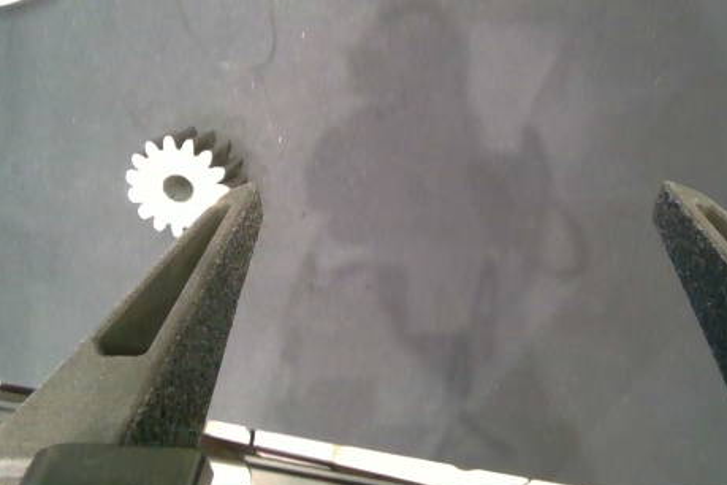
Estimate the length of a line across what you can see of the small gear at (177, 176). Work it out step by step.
Real size ≈ 5.4 cm
Opposite edges: (138, 209), (219, 141)
Size in pixels = √((219 - 138)² + (209 - 141)²) = 106 px
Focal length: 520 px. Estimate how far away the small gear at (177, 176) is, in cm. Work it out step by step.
Distance from the camera = focal length × real size / size in pixels = 520 × 5.4 / 106 = 26.5 cm
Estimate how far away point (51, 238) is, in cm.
29.3
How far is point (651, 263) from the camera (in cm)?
30.2
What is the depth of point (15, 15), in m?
0.25
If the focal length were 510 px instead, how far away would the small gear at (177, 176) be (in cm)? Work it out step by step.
Distance from the camera = focal length × real size / size in pixels = 510 × 5.4 / 106 = 26.0 cm
